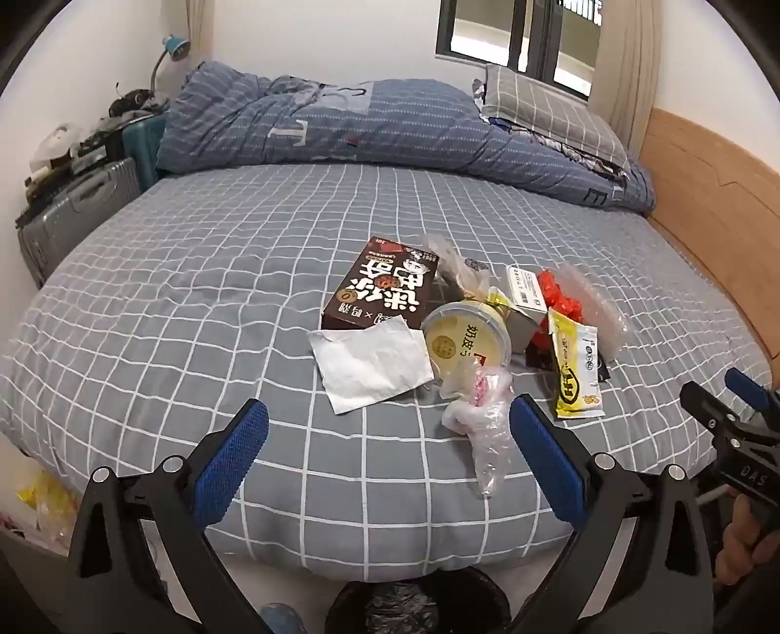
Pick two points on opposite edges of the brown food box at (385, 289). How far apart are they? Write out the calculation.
True size ≈ 9.2 cm
Endpoints: (342, 281), (428, 298)
Apparent size = √((428 − 342)² + (298 − 281)²) = 88 px
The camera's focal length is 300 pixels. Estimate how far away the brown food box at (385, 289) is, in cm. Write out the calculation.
Distance from the camera = focal length × true size / apparent size = 300 × 9.2 / 88 = 31.4 cm
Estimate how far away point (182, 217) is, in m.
0.525
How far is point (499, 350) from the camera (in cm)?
24.3
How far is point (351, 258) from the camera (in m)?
0.433
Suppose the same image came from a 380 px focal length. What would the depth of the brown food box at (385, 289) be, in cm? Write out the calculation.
Distance from the camera = focal length × true size / apparent size = 380 × 9.2 / 88 = 39.7 cm
